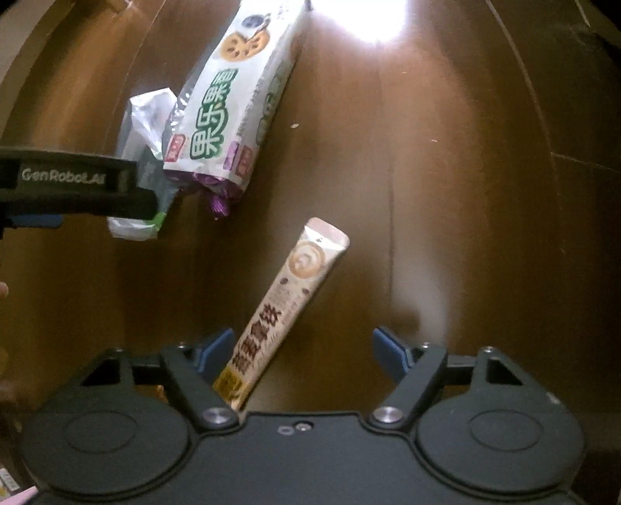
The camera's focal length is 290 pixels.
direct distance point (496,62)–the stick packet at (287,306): 272 mm
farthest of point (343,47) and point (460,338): point (343,47)
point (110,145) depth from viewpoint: 220 mm
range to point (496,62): 164 mm
